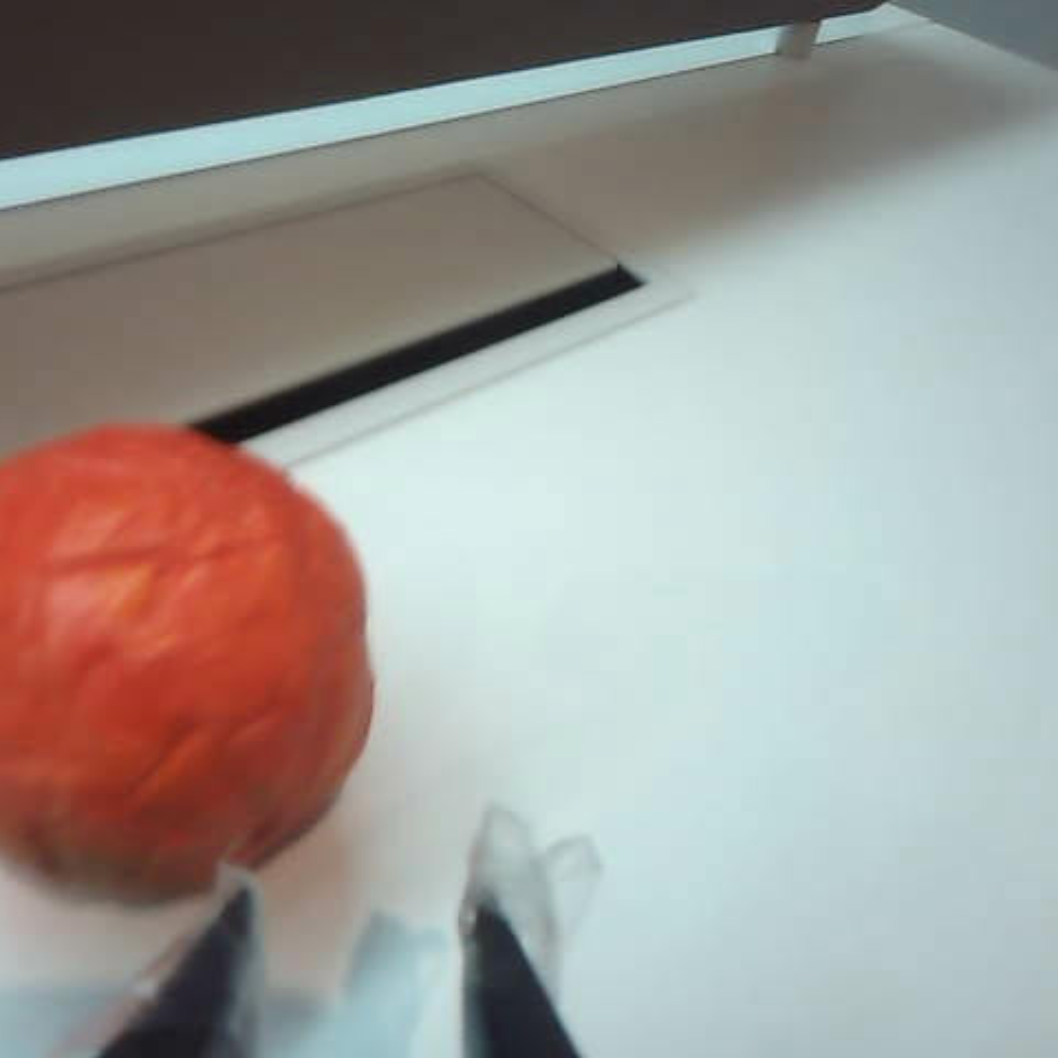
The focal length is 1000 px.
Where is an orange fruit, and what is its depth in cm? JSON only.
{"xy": [139, 677], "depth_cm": 13.2}
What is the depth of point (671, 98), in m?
0.507
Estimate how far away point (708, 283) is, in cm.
37.1
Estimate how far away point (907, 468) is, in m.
0.307
